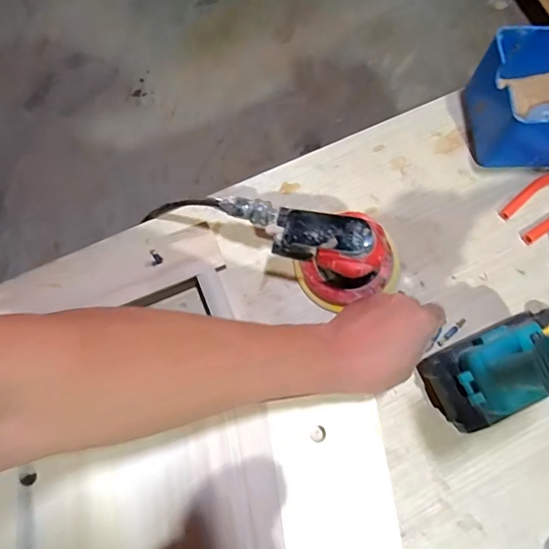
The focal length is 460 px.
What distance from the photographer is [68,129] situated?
1377mm

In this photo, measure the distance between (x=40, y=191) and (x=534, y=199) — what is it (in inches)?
49.98

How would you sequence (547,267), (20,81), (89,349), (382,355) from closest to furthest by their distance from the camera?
(89,349), (382,355), (547,267), (20,81)

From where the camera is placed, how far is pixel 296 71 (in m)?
1.47

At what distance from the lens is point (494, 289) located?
0.51m

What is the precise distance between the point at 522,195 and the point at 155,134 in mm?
1139

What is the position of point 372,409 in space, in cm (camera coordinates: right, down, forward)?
(9.3, 12.6, 44.2)

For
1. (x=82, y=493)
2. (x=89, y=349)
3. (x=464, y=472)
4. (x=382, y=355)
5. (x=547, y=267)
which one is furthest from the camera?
(x=547, y=267)

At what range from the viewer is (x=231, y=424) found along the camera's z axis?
0.43 m

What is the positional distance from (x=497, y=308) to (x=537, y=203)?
140 millimetres

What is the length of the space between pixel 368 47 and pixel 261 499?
1.48 metres

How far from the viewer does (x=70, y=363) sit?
0.866ft

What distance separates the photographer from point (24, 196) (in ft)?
4.33

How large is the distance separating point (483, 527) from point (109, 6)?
1669 millimetres

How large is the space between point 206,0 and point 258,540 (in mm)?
1617

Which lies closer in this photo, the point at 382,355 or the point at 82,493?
the point at 382,355

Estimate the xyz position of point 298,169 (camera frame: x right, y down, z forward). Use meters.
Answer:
(0.030, -0.128, 0.551)

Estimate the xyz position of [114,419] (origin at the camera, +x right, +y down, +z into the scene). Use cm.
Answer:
(-9.4, 8.5, 28.7)

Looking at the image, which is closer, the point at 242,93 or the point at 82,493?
the point at 82,493

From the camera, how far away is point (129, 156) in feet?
4.56

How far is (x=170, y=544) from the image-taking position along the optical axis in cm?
41.2

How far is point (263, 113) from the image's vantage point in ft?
4.63

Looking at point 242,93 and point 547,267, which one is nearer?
point 547,267
